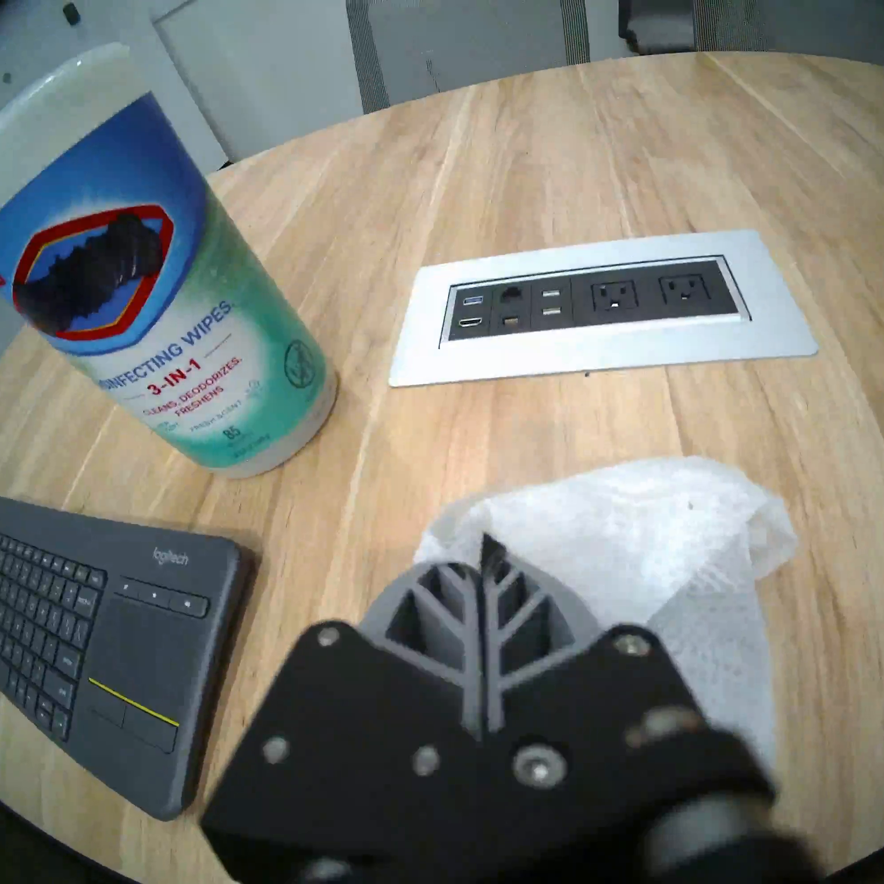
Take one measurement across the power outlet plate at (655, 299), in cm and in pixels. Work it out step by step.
True span ≈ 24.7 cm
Opposite edges: (404, 321), (788, 291)
Span in the image = √((788 - 404)² + (321 - 291)²) = 385 px
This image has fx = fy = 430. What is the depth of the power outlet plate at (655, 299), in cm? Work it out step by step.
Distance from the camera = focal length × true span / span in the image = 430 × 24.7 / 385 = 27.6 cm
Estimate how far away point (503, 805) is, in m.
0.043
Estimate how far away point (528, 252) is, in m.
0.315
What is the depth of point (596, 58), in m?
1.797
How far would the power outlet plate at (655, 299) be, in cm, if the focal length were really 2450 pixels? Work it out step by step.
Distance from the camera = focal length × true span / span in the image = 2450 × 24.7 / 385 = 157.2 cm
